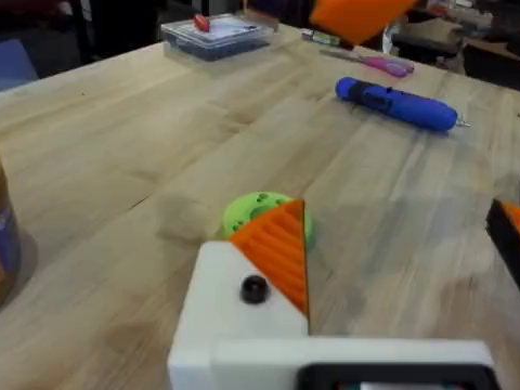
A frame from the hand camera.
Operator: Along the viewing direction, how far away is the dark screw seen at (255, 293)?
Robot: 0.152 m
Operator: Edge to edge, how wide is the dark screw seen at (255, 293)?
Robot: 0.011 m
